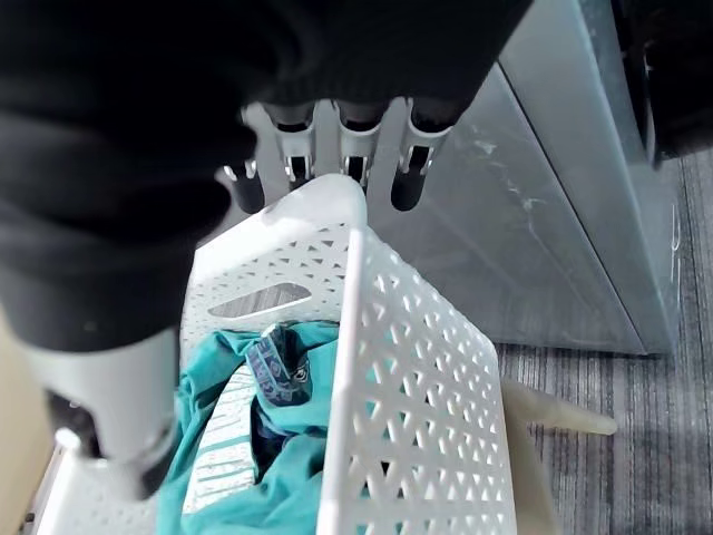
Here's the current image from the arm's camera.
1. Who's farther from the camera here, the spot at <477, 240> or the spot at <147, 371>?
Comparing how far the spot at <477, 240> and the spot at <147, 371> are from the camera, the farther is the spot at <477, 240>.
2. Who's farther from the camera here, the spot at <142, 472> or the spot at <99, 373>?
Comparing how far the spot at <142, 472> and the spot at <99, 373> are from the camera, the farther is the spot at <142, 472>.
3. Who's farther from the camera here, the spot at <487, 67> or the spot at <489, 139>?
Comparing how far the spot at <487, 67> and the spot at <489, 139> are from the camera, the farther is the spot at <489, 139>.
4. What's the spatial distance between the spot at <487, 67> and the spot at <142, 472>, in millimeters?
Between the spot at <487, 67> and the spot at <142, 472>, the distance is 112 mm.
